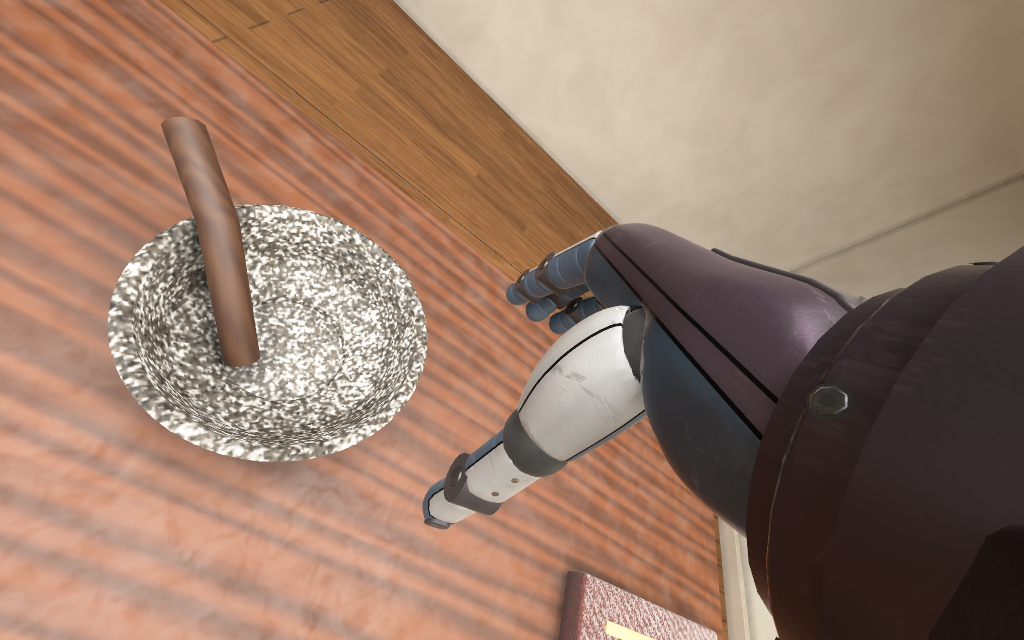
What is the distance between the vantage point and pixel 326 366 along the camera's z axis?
0.611m

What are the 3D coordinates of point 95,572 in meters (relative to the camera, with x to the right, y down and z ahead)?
(-0.444, 0.269, 0.396)

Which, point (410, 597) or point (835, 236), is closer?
point (410, 597)

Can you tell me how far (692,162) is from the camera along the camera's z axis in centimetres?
278.7

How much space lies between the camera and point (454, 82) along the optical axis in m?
2.578

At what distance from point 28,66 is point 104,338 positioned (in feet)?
1.391

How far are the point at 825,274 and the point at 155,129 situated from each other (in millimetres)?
3910

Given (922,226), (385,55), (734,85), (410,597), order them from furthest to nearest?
(922,226), (734,85), (385,55), (410,597)

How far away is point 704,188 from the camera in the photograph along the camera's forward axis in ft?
9.538

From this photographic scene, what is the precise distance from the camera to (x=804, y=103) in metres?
2.355

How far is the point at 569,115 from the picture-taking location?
2760 millimetres

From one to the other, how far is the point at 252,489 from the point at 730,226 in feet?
11.541

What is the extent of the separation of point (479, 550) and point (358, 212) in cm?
69.3

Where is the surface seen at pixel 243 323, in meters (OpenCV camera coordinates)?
(-0.359, 0.005, 0.497)

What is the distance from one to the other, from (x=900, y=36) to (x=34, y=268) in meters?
3.473

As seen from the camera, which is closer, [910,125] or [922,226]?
[910,125]

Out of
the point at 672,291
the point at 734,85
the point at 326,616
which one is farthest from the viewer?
the point at 734,85

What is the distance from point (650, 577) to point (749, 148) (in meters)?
2.858

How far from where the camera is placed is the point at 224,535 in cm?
46.7

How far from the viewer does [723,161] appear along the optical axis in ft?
8.948

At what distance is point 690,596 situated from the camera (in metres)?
0.942

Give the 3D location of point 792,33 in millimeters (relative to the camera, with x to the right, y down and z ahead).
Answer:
(1610, -1645, 2131)
